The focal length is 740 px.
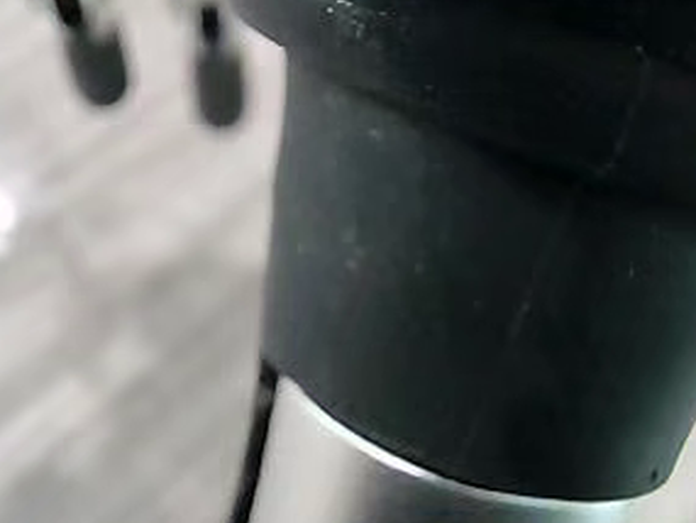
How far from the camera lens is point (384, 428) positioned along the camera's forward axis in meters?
0.073

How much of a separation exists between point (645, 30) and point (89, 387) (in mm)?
503

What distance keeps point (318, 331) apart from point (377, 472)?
15 mm

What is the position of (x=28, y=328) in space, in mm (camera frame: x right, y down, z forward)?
(-232, 49, 507)

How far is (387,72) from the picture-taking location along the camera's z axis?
6.1cm

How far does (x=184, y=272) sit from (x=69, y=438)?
0.147 m

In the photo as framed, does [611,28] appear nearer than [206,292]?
Yes

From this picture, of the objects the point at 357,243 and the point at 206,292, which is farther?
the point at 206,292

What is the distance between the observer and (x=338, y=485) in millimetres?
74

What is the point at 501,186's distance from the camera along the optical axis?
0.210 ft

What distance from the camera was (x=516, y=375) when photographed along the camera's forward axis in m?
0.070

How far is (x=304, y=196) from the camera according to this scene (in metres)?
0.072

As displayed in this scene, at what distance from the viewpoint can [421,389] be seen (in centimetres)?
7.2

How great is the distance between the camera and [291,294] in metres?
0.075

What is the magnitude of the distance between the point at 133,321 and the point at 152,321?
14 millimetres

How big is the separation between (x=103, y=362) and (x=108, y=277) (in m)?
0.065

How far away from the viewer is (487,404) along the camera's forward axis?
0.071 meters

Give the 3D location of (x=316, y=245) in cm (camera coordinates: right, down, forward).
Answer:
(-0.3, -0.2, 7.3)

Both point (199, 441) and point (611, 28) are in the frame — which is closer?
point (611, 28)

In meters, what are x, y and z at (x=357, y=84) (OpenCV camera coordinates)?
(0.001, -0.015, 0.064)
